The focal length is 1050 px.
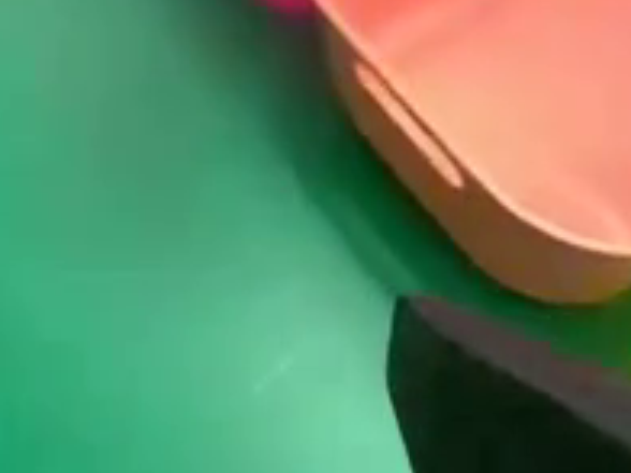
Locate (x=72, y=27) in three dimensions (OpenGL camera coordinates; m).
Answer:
(-0.093, 0.081, -0.391)

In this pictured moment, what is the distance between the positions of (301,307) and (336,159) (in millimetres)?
55

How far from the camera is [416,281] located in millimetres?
351

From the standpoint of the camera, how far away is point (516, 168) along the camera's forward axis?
0.364 meters

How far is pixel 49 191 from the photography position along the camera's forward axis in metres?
0.362

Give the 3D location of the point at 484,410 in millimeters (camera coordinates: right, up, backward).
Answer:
(13, -14, -94)

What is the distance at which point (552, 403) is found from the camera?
0.086 metres

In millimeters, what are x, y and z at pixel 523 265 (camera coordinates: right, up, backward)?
(55, -7, -315)

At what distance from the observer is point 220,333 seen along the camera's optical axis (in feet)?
1.123

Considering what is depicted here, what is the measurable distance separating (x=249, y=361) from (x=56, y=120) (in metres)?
0.115

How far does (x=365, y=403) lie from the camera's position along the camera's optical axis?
13.18 inches

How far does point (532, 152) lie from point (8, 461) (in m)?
0.198

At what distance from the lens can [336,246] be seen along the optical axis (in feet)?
1.168

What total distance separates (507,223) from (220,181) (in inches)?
4.36

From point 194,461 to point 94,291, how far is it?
6.6 cm

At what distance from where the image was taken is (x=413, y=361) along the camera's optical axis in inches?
4.20

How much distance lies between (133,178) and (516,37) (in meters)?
0.142

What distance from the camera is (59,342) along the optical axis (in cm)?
33.9
